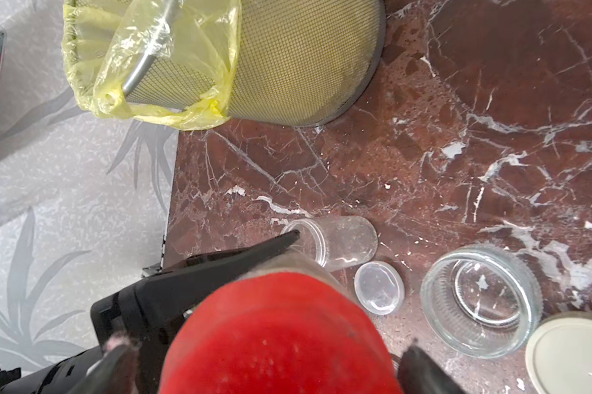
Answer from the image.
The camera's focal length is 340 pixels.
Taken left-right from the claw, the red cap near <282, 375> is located 0.3 cm to the right.
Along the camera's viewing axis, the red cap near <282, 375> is 6.7 cm out.
